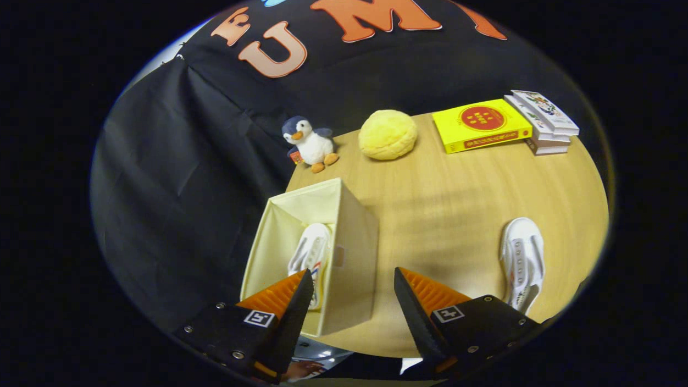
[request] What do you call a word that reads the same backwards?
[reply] A palindrome
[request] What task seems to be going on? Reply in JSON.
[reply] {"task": "putting a pair of white shoes into a box"}
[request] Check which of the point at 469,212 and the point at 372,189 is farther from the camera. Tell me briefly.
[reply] The point at 372,189 is deeper.
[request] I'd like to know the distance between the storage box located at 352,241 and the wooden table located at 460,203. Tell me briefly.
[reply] My estimate is 24.4 cm.
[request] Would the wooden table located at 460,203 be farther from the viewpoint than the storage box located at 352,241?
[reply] Yes.
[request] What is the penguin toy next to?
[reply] The penguin toy is next to a fluffy yellow ball.
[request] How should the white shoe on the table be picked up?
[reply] Grip it gently across its sides so the soft upper isn't crushed, then lift it straight up.
